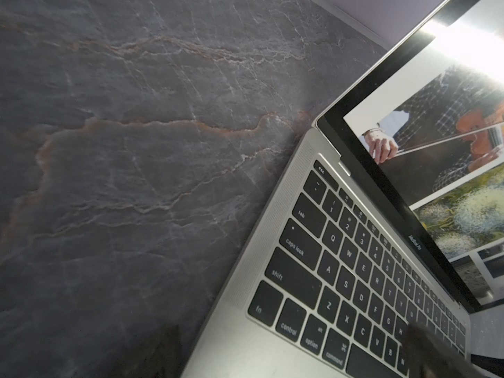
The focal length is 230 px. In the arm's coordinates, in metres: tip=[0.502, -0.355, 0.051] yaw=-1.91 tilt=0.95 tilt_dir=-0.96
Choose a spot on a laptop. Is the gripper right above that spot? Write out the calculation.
Laptop: at (256, 377)
Where the gripper would land: (254, 326)
Error right in the picture ≈ 0.002 m
Error up in the picture ≈ -0.021 m
Picture right, in the arm's axes = (cos(yaw), sin(yaw)) = (cos(-1.91), sin(-1.91)) = (-0.333, -0.943)
Picture up, in the arm's axes = (-sin(yaw), cos(yaw)) = (0.943, -0.333)
Move = error right · picture right + error up · picture up = 0.002 · (-0.333, -0.943) + (-0.021) · (0.943, -0.333) = (-0.020, 0.005) m
Target = tip + move = (0.502, -0.355) + (-0.020, 0.005) = (0.482, -0.350) m
Distance to move = √((-0.020)² + 0.005²) = 0.021 m
Lined up (within 0.02 m)? 0.021 ≥ 0.02, so no
